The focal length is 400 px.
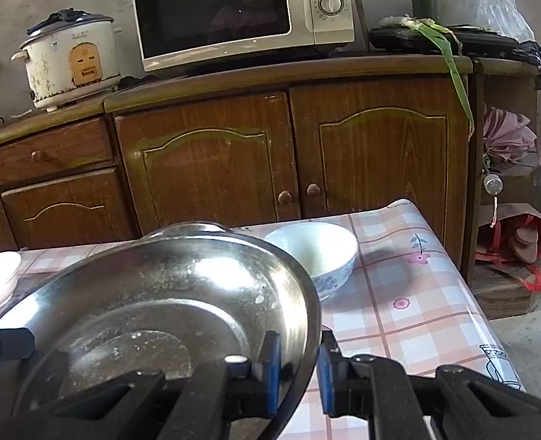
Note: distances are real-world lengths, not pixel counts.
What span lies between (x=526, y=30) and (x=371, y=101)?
0.568 metres

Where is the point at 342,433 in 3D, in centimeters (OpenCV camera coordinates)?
(6.1, 18.5, 31.2)

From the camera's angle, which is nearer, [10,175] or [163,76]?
[10,175]

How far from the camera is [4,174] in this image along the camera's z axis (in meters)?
0.878

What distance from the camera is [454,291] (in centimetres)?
44.3

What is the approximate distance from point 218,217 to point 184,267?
2.201 ft

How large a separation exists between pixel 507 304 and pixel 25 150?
4.364ft

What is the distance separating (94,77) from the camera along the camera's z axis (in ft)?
3.141

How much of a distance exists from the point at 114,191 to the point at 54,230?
8.65 inches

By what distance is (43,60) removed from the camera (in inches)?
34.86

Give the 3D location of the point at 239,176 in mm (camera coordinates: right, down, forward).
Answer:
(-66, -91, 847)

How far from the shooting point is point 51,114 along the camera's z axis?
32.26 inches

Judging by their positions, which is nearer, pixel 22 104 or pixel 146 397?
pixel 146 397

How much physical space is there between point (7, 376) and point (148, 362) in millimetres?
87

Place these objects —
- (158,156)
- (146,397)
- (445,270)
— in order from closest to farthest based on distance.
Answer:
1. (146,397)
2. (445,270)
3. (158,156)

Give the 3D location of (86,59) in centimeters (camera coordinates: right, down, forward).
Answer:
(-48.7, -42.6, 92.6)

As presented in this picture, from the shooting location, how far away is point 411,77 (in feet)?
2.412

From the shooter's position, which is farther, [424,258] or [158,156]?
[158,156]

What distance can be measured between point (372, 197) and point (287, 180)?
0.186 meters

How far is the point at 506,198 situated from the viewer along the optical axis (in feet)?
3.883

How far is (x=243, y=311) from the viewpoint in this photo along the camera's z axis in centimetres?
19.0

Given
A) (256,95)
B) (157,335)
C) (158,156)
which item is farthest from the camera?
(158,156)

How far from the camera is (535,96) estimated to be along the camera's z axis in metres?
1.095
